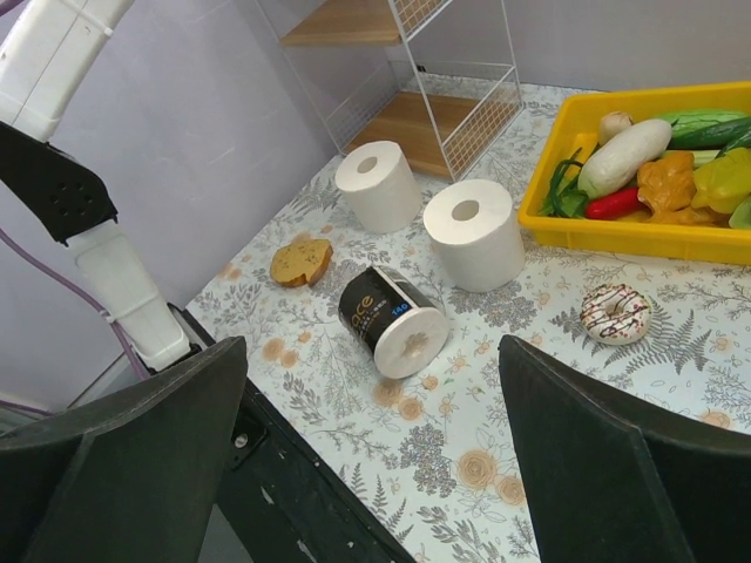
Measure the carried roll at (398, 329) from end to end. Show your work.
True span ≈ 13.9 cm
Opposite edges: (350, 281), (430, 361)
Apparent span = √((430 − 350)² + (361 − 281)²) = 113 px
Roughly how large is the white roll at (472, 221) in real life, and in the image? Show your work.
True span ≈ 14.3 cm
Opposite edges: (454, 184), (502, 284)
Apparent span = √((502 − 454)² + (284 − 184)²) = 111 px
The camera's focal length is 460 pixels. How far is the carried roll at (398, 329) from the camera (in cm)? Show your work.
Depth = focal length × true span / apparent span = 460 × 13.9 / 113 = 56.6 cm
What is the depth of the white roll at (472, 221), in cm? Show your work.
Depth = focal length × true span / apparent span = 460 × 14.3 / 111 = 59.3 cm
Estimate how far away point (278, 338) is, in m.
0.713
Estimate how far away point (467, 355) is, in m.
0.562
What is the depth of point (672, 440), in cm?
6.6
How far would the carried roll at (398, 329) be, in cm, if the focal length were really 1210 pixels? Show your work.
Depth = focal length × true span / apparent span = 1210 × 13.9 / 113 = 148.8 cm
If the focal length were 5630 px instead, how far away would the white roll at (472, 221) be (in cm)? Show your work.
Depth = focal length × true span / apparent span = 5630 × 14.3 / 111 = 725.3 cm
